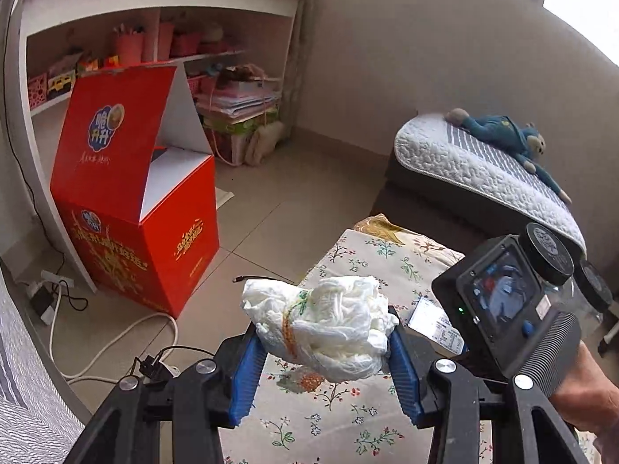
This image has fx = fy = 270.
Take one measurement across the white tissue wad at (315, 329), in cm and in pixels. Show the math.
Real span ≈ 5.3 cm
Edges: (257, 331), (394, 327)
Span in the image = √((394 − 257)² + (331 − 327)²) = 137 px
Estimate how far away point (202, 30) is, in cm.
68.7
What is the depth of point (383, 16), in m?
0.767
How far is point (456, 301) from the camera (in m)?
0.152
